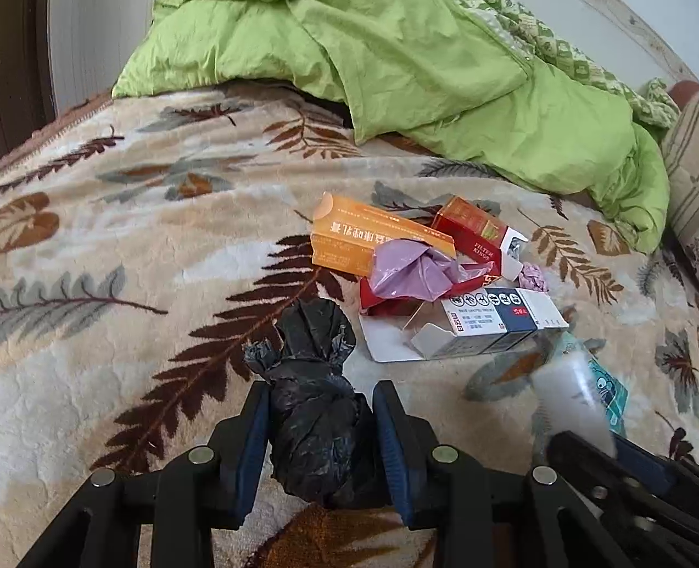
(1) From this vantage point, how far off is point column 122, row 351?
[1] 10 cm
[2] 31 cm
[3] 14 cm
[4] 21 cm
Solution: 3
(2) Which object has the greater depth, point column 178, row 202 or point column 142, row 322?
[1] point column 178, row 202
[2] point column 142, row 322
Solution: 1
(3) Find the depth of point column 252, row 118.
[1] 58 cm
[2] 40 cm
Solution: 2
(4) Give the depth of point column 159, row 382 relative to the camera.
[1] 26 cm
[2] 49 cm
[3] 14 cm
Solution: 3
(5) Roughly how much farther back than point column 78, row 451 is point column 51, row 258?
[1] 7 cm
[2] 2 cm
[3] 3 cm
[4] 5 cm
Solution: 1
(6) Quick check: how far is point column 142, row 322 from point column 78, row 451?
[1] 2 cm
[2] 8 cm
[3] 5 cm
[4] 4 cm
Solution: 2
